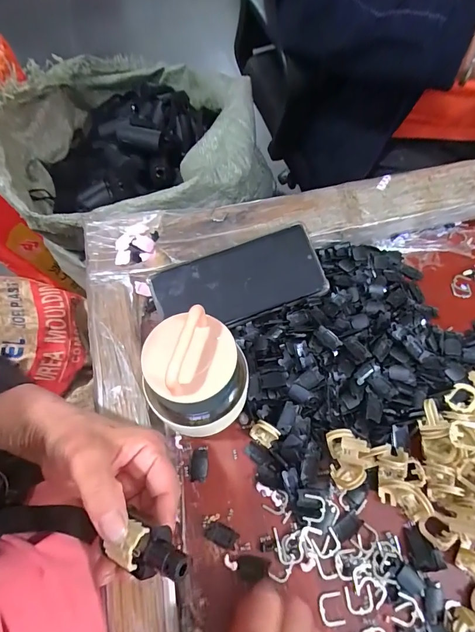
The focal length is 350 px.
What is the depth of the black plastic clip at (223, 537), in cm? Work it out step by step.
Edges: (205, 526), (235, 543)
Actual size across the view ≈ 2.7 cm
Apparent size = √((235 − 205)² + (543 − 526)²) = 34 px
Distance from the camera = focal length × actual size ÷ apparent size = 350 × 2.7 ÷ 34 = 27.8 cm
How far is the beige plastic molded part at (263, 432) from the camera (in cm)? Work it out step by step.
Edges: (253, 424), (276, 440)
Actual size across the view ≈ 2.4 cm
Apparent size = √((276 − 253)² + (440 − 424)²) = 28 px
Distance from the camera = focal length × actual size ÷ apparent size = 350 × 2.4 ÷ 28 = 30.0 cm
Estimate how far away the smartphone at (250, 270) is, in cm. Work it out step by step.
Edges: (157, 311), (317, 256)
Actual size across the view ≈ 16.5 cm
Apparent size = √((317 − 157)² + (311 − 256)²) = 169 px
Distance from the camera = focal length × actual size ÷ apparent size = 350 × 16.5 ÷ 169 = 34.2 cm
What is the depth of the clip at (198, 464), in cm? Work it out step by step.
Edges: (201, 447), (197, 482)
Actual size across the view ≈ 2.9 cm
Apparent size = √((201 − 197)² + (482 − 447)²) = 35 px
Distance from the camera = focal length × actual size ÷ apparent size = 350 × 2.9 ÷ 35 = 29.0 cm
